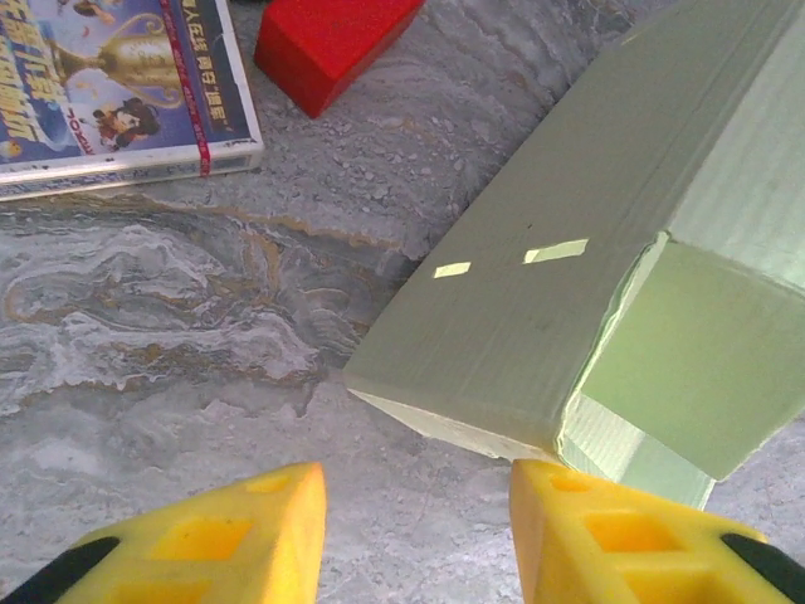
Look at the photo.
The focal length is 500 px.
To be centred horizontally in the shot, must the paper box at column 605, row 317 move to the right or to the left?
A) right B) left
B) left

Where the paper box at column 605, row 317 is the reference, is the red block at column 317, row 44 right or left of it in the photo?
A) right B) left
B) left

The red block at column 317, row 44 is the goal; which way does the paper box at column 605, row 317 move relative to the camera: farther or closer?
A) closer B) farther
B) farther

